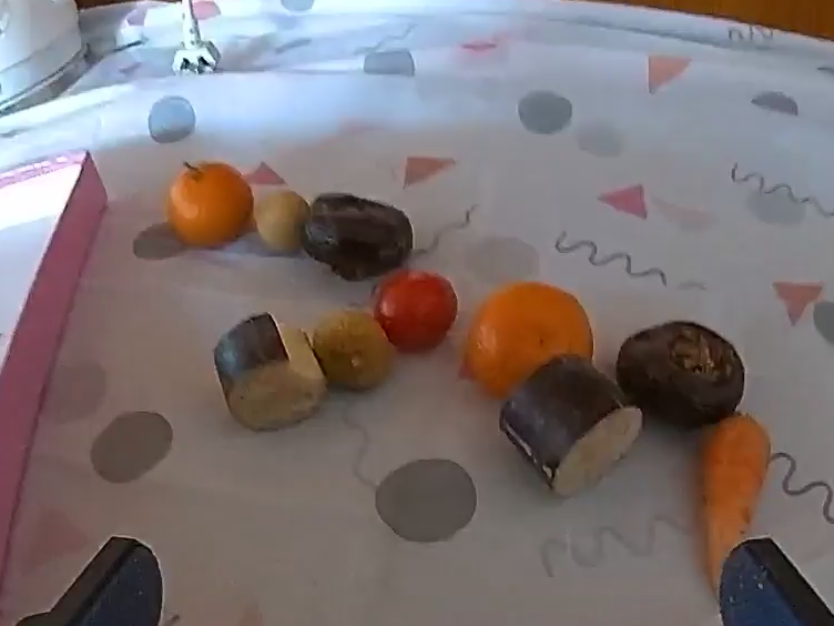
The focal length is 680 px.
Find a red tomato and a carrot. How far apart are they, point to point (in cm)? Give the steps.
Red tomato: at (413, 303), depth ~ 20.7 cm
Carrot: at (733, 454), depth ~ 17.2 cm
Gap across the image ~ 9.8 cm
Depth gap = 20.7 - 17.2 = 3.5 cm
Distance = sqrt(gap across the image**2 + depth gap**2) = sqrt(9.8**2 + 3.5**2) = 10.4 cm
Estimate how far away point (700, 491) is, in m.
0.176
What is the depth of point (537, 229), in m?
0.257
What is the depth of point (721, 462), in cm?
17.2
